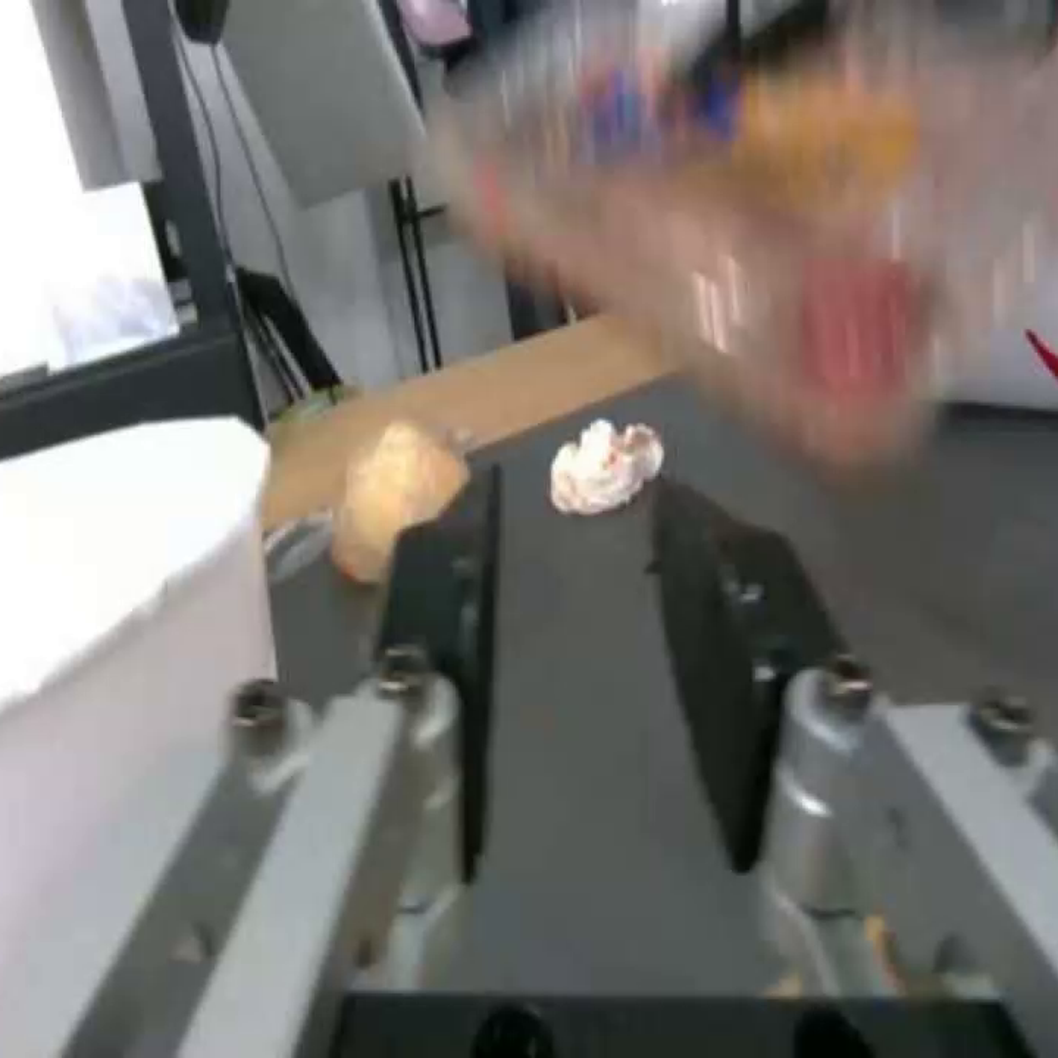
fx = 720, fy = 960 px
(1) I need the length of the crumpled white tissue. (in cm)
Solution: about 6.7 centimetres
